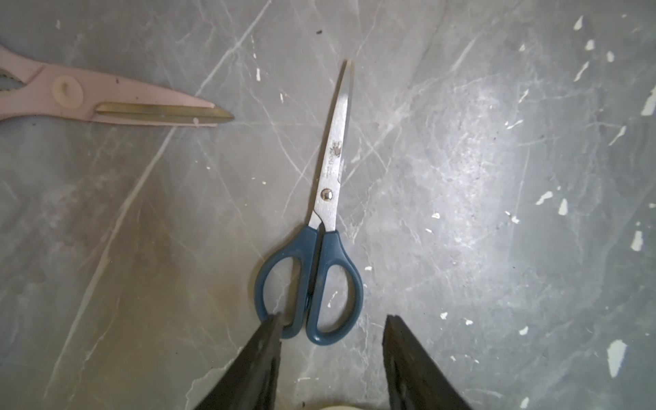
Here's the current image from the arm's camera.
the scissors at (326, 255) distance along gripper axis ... 2.0 in
